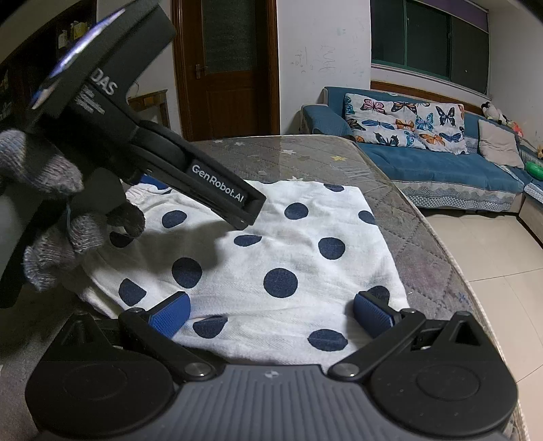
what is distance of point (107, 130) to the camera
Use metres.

0.089 metres

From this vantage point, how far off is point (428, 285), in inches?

6.2 inches

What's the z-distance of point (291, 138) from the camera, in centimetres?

47.8 centimetres

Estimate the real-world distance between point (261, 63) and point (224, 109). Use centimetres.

56.0 centimetres

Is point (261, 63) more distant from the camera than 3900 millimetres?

no

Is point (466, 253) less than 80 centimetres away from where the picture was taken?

no

